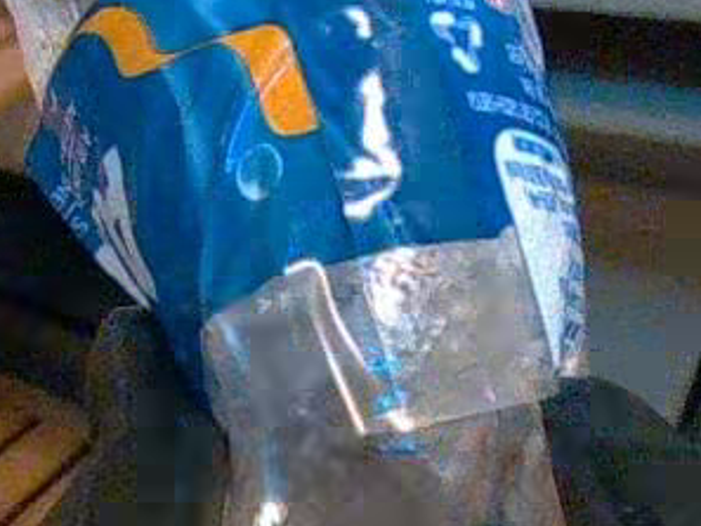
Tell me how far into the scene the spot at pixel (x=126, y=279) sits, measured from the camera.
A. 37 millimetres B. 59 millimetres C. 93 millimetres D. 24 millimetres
C. 93 millimetres
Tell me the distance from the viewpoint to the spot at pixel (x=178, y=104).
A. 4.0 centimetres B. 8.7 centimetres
B. 8.7 centimetres
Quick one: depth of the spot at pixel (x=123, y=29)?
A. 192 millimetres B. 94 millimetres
B. 94 millimetres
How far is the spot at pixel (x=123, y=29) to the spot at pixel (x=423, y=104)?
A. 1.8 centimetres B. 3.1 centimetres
B. 3.1 centimetres
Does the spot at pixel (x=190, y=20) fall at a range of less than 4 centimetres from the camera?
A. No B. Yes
A. No
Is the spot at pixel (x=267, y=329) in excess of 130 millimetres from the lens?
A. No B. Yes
A. No
